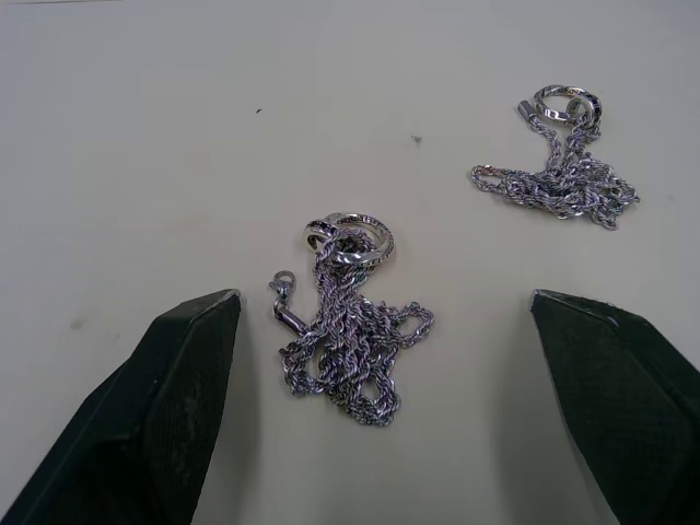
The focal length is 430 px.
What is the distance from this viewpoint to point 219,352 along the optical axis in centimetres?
8.6

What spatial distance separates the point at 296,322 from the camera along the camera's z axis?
0.327 ft

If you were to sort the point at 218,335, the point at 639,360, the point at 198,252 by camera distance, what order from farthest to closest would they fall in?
the point at 198,252
the point at 218,335
the point at 639,360

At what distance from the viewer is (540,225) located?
0.117 meters

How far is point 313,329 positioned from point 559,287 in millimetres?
62

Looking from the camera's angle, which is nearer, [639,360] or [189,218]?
[639,360]

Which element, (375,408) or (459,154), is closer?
(375,408)

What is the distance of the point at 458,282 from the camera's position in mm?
108

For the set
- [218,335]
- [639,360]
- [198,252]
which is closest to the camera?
[639,360]

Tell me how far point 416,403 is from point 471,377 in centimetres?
1.4

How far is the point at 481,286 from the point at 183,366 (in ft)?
0.236

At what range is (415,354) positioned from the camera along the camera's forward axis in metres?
0.098

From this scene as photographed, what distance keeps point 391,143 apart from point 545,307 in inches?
2.71

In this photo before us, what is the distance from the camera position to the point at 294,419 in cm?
9.0

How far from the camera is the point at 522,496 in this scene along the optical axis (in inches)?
3.22

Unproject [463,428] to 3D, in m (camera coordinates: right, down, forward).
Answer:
(0.023, 0.035, 0.089)

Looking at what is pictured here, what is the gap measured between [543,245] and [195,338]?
0.293 ft

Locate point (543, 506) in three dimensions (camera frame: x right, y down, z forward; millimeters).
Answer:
(36, 47, 81)

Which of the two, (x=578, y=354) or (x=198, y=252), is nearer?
(x=578, y=354)

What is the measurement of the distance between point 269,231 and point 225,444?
54 millimetres

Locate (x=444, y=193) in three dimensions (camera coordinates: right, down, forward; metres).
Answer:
(0.027, -0.020, 0.123)

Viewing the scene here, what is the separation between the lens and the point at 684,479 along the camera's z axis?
0.057m

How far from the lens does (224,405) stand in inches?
3.57
